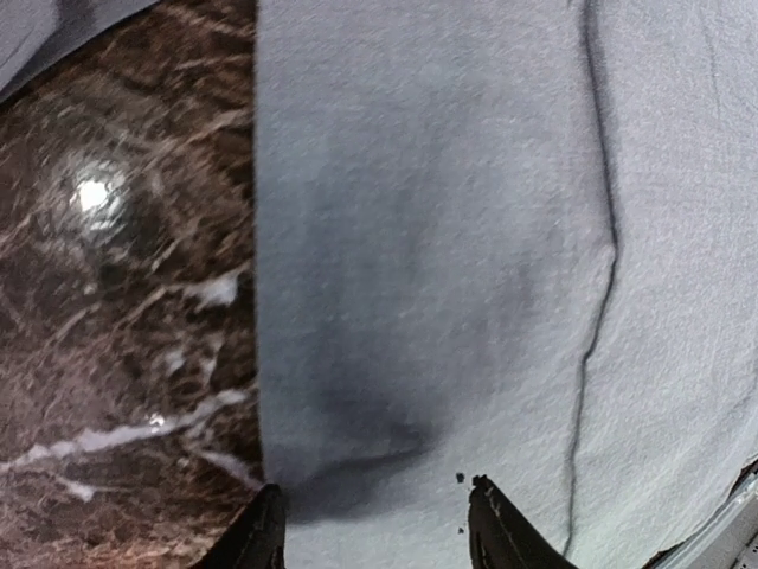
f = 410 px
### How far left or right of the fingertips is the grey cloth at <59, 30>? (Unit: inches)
2.8 inches to the left

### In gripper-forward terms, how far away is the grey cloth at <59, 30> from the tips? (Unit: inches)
approx. 0.5 inches

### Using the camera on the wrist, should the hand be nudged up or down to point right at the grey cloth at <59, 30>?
up

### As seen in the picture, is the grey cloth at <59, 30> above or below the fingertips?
above

